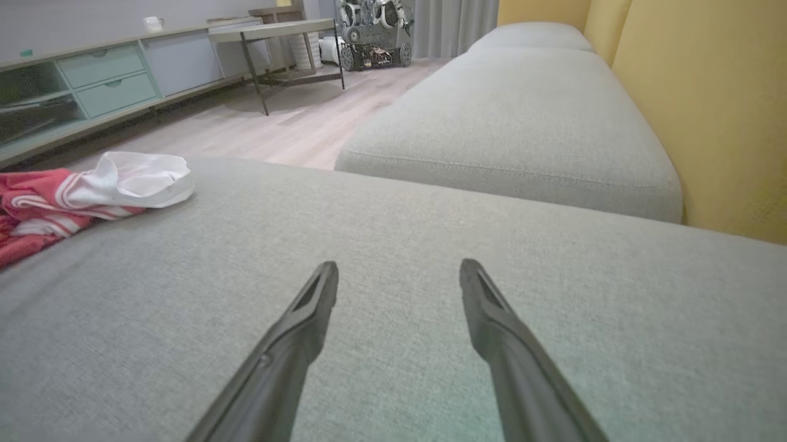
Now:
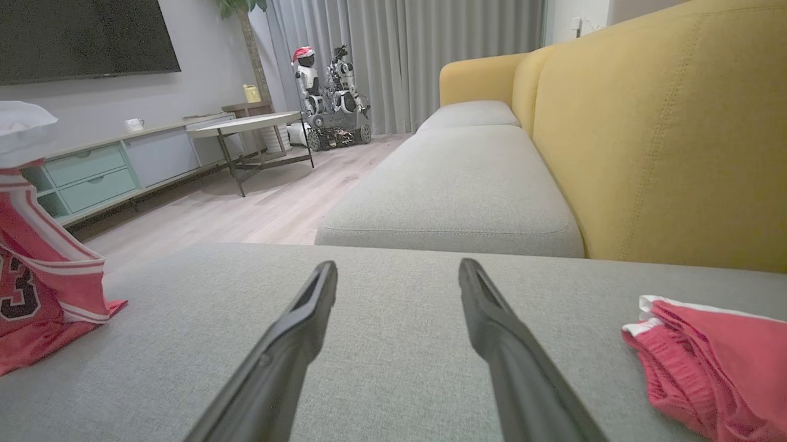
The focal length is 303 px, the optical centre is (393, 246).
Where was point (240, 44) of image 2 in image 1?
out of view
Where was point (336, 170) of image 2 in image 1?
[368, 94]
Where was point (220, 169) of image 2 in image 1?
[245, 84]
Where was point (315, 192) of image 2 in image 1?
[343, 116]
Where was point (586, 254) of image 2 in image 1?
[685, 219]
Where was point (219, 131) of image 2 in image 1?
[242, 35]
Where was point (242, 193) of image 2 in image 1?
[266, 111]
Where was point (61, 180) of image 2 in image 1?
[77, 80]
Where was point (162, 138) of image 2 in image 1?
[182, 41]
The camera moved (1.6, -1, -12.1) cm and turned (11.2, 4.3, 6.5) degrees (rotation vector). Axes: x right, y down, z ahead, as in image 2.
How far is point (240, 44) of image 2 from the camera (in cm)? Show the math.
In image 1: out of view, so can't triangulate
Estimated depth ≈ 317.1 cm
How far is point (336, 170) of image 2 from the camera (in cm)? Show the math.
In image 1: (368, 94)
Lens distortion: small
With the camera's turn undone = (368, 94) rotated by (-11.2, -4.3, -6.5) degrees = (335, 166)
Shift in y = 166 - 170 = -4 px, too small to triangulate
Estimated depth ≈ 243.7 cm
